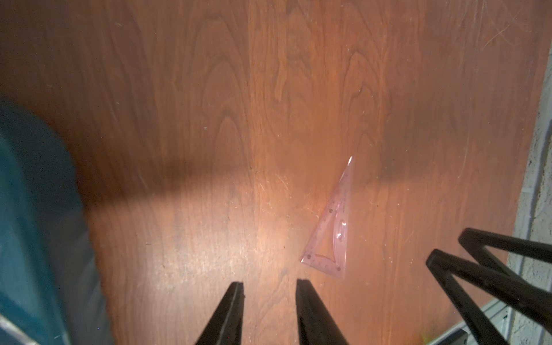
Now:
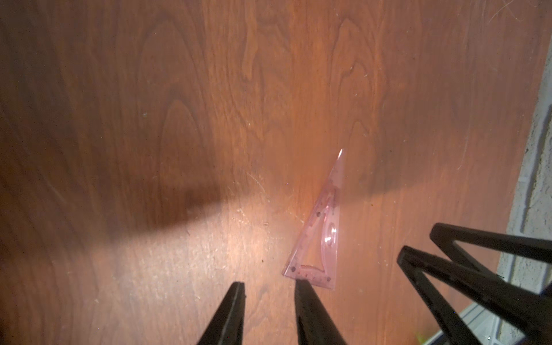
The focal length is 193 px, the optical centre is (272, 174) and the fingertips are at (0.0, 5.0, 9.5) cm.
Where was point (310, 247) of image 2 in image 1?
[323, 239]
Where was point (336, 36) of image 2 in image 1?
[348, 66]
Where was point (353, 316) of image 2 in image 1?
[360, 306]
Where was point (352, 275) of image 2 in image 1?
[360, 268]
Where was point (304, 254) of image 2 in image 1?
[318, 244]
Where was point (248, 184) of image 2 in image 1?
[275, 182]
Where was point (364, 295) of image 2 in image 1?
[370, 288]
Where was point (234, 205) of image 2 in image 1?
[264, 199]
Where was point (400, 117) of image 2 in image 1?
[402, 130]
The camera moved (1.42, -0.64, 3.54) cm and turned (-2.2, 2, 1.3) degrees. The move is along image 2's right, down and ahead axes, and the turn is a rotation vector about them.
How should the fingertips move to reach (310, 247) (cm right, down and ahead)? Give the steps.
In image 1: (323, 239)
Lens distortion: small
Corrected for the turn = (323, 239) rotated by (2.2, -2, -1.3) degrees = (317, 229)
Parallax in y = 229 - 247 = -18 px
Pixels from centre = 229 - 174 = 55 px
Depth = (focal length · move down - pixels from centre · move ahead) / parallax = (193 · (-0.64) - 55 · 3.54) / (-18) = (-123.52 - 194.7) / (-18) = -318.22 / (-18) = 17.7 cm
Right of the camera ≈ 3.4 cm
Down from the camera ≈ 6.3 cm
From the fingertips = (right, down, depth) - fingertips = (3.4, 6.3, 17.7) - (0.0, 5.0, 9.5) = (3.4, 1.3, 8.2) cm
Is that point where the fingertips would close? no
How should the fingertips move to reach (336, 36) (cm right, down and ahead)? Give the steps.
In image 1: (348, 66)
Lens distortion: small
Corrected for the turn = (348, 66) rotated by (2.2, -2, -1.3) degrees = (339, 56)
Parallax in y = 56 - 36 = 20 px
Pixels from centre = 56 - 174 = -118 px
Depth = (focal length · move down - pixels from centre · move ahead) / parallax = (193 · (-0.64) - (-118) · 3.54) / 20 = (-123.52 - (-417.72)) / 20 = 294.2 / 20 = 14.7 cm
Right of the camera ≈ 4.9 cm
Down from the camera ≈ -9.9 cm
From the fingertips = (right, down, depth) - fingertips = (4.9, -9.9, 14.7) - (0.0, 5.0, 9.5) = (4.9, -14.9, 5.2) cm
Is that point where the fingertips would close? no
